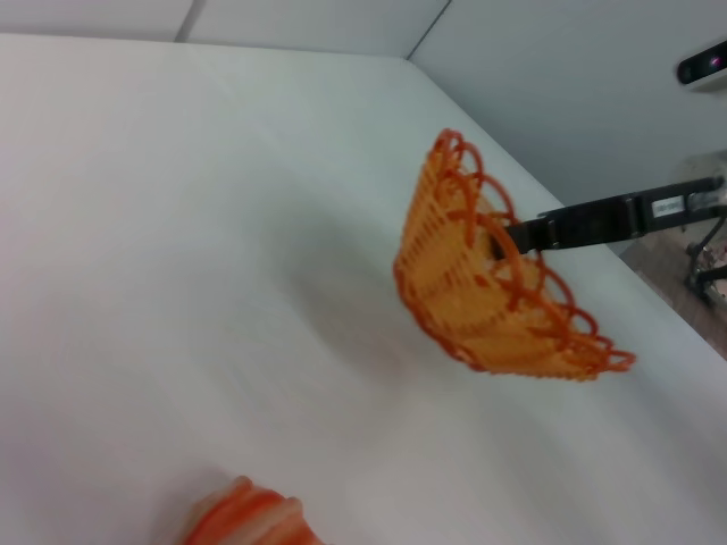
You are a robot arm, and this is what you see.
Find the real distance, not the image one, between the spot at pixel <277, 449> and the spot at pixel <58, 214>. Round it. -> 15 centimeters.
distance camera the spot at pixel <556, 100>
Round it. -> 79 centimeters.
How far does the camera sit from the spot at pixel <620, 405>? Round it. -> 53 centimeters.
